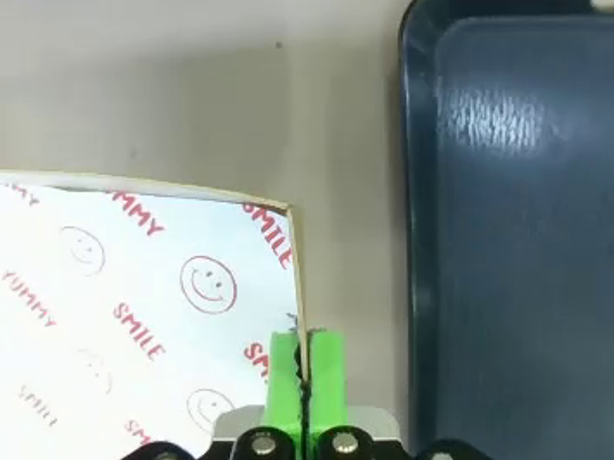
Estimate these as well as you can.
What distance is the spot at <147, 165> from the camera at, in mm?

The spot at <147, 165> sits about 336 millimeters away.

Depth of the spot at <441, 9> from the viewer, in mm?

Maybe 283 millimeters.

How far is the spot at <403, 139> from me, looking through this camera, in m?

Estimated at 0.303 meters.

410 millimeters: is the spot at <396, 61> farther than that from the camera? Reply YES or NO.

NO

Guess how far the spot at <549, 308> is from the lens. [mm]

Roughly 339 millimeters.

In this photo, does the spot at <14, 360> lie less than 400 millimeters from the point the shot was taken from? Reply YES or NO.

YES

